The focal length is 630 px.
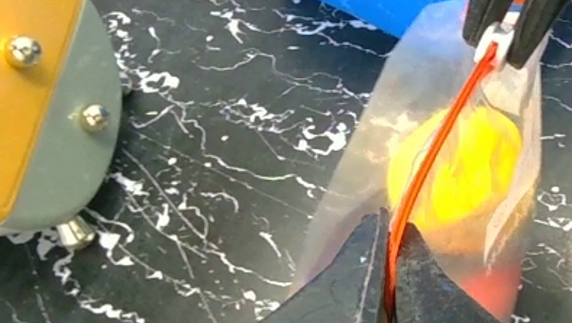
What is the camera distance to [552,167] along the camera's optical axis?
1.318ft

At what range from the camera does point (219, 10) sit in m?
0.630

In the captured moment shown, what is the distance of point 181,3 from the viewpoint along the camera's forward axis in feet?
2.161

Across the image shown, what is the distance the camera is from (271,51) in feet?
1.867

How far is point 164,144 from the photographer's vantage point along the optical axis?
560 mm

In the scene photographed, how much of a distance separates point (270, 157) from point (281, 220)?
0.199 ft

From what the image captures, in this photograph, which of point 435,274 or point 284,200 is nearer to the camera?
point 435,274

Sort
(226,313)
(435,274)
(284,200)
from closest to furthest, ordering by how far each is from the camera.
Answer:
1. (435,274)
2. (226,313)
3. (284,200)

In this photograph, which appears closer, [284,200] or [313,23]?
[284,200]

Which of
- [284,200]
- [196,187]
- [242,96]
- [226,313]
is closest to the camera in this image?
[226,313]

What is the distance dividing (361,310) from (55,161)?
0.434m

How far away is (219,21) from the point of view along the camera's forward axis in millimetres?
620

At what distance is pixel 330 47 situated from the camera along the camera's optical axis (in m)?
0.543

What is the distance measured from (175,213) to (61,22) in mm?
171

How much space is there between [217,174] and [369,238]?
0.397 m

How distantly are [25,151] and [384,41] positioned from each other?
0.281 m

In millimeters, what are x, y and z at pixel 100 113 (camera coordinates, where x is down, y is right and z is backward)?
(-37, -141, -519)

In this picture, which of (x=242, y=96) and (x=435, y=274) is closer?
(x=435, y=274)

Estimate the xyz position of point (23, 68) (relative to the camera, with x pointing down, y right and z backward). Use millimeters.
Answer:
(-65, -178, -472)

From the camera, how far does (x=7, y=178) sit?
1.459 ft

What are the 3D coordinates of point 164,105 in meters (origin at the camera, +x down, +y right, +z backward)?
(-0.051, -0.105, -0.587)

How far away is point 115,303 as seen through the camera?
1.617 ft

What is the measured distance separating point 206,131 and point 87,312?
0.548ft
